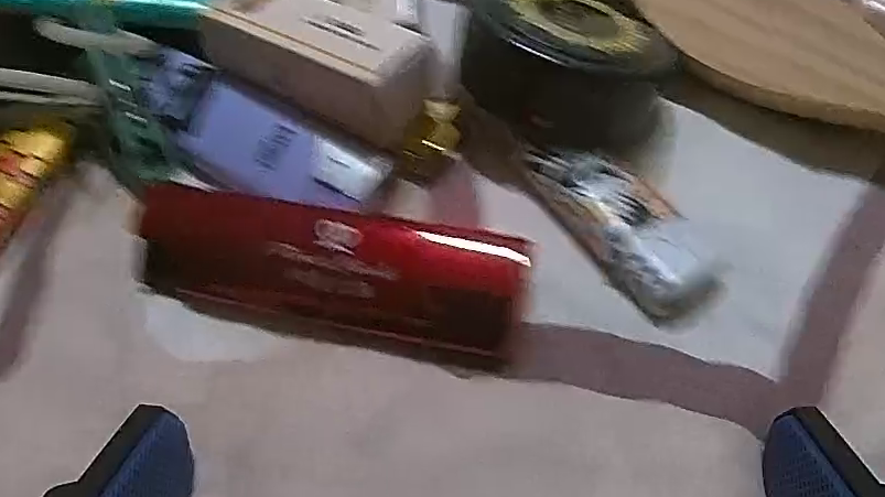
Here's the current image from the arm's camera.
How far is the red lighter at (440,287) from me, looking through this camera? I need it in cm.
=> 12.0 centimeters
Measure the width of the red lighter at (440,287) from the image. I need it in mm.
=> 21 millimeters
